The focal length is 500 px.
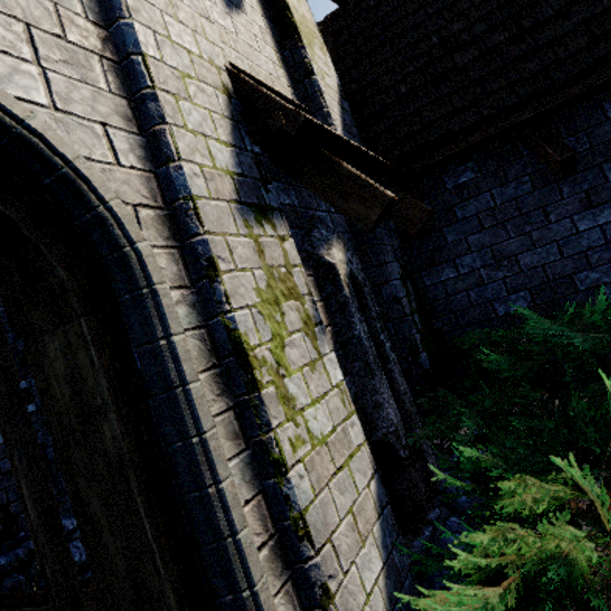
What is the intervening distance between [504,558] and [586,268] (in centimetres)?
380

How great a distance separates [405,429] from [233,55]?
3208 mm

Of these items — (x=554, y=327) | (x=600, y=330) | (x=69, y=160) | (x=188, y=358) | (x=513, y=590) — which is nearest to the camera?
(x=69, y=160)

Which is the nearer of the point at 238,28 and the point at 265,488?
the point at 265,488

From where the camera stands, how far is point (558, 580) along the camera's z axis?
225cm

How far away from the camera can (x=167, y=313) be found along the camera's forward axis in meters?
1.80

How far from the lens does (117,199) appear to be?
5.76 feet

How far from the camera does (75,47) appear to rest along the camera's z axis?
2.03 m

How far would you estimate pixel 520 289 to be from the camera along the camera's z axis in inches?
216

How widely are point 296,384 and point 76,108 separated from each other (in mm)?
1592

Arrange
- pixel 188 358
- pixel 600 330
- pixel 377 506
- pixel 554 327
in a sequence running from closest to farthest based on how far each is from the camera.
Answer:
pixel 188 358 → pixel 377 506 → pixel 554 327 → pixel 600 330

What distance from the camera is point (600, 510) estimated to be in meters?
2.43

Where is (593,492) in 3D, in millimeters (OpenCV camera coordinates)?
(1313, 857, 2441)

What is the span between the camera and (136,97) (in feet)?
7.43

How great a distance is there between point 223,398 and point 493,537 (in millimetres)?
1368

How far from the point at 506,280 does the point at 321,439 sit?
373 centimetres

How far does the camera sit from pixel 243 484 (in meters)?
2.07

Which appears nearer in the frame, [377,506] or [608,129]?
[377,506]

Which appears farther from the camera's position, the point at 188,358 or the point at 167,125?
the point at 167,125

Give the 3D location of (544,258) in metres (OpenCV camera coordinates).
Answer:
(2.45, -0.49, 5.36)

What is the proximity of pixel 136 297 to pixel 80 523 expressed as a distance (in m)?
0.86

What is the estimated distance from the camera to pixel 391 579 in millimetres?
2715

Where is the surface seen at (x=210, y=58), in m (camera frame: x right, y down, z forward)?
(-0.58, -1.50, 2.92)
